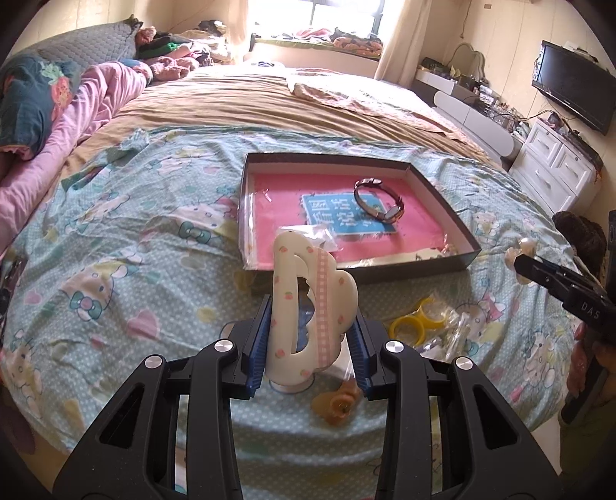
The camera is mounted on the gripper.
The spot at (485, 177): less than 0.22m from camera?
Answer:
nope
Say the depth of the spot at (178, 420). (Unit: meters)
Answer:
The image puts the spot at (178, 420) at a depth of 0.105m.
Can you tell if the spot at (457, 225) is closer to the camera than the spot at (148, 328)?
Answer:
nope
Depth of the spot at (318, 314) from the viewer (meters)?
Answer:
The depth at the spot at (318, 314) is 0.100m.
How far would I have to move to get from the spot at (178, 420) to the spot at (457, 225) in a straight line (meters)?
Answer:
Going straight from the spot at (178, 420) to the spot at (457, 225) covers 0.398m.
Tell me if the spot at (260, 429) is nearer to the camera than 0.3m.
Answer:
yep
